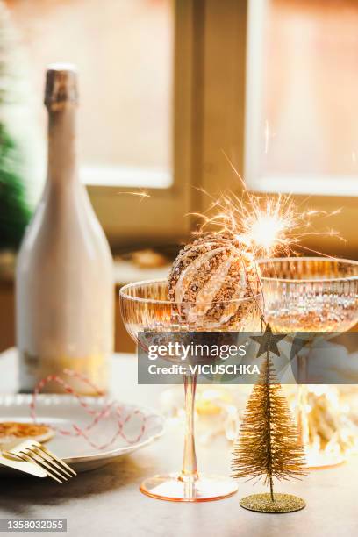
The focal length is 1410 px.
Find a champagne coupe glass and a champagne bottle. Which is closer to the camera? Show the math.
Champagne coupe glass: pixel (171, 318), depth ≈ 98.6 cm
Champagne bottle: pixel (63, 264), depth ≈ 127.6 cm
Comparison: 98.6 < 127.6
Closer to the camera: champagne coupe glass
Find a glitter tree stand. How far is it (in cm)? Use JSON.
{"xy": [268, 437], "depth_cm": 98.5}
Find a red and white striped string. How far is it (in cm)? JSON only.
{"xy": [91, 411], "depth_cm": 120.8}
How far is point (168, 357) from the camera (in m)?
1.002
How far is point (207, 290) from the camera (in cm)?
98.5
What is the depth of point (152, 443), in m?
1.130
